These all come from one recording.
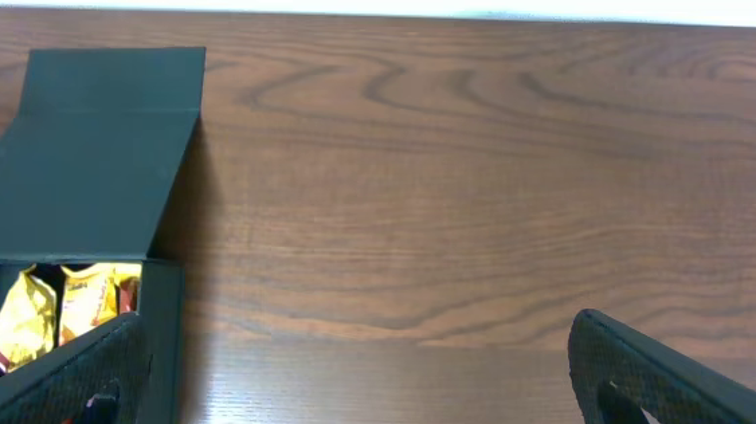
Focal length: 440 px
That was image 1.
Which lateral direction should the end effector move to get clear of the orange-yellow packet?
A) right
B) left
A) right
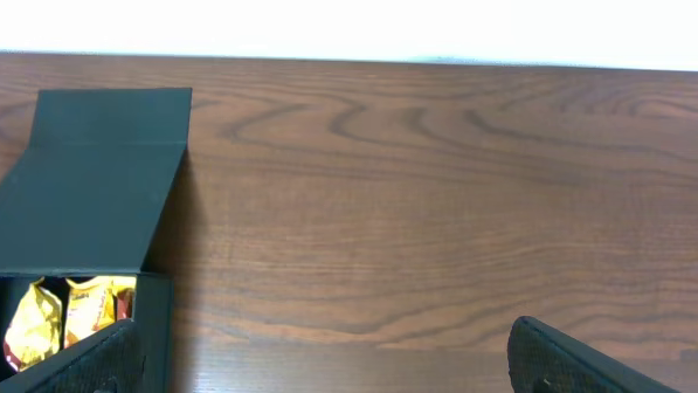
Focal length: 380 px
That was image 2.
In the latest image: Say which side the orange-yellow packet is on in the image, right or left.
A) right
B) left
B) left
